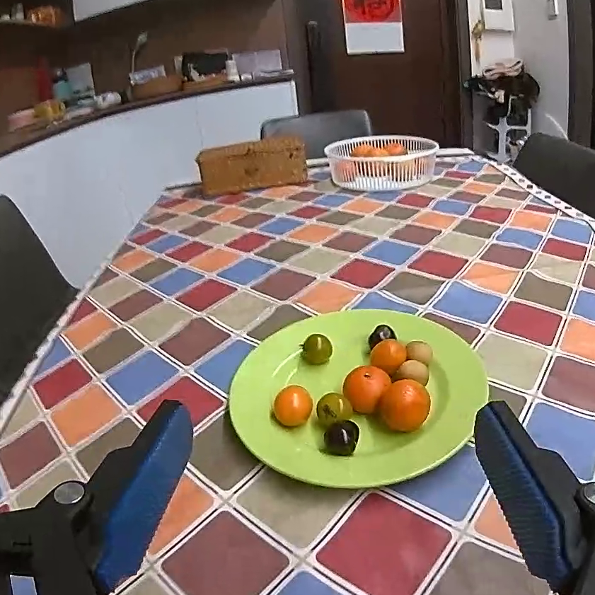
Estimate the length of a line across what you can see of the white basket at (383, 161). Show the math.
True size ≈ 23.6 cm
Edge pixels: (327, 165), (436, 160)
Size in pixels = √((436 − 327)² + (165 − 160)²) = 109 px
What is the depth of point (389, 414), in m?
0.317
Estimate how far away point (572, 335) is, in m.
0.415
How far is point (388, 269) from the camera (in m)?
0.578
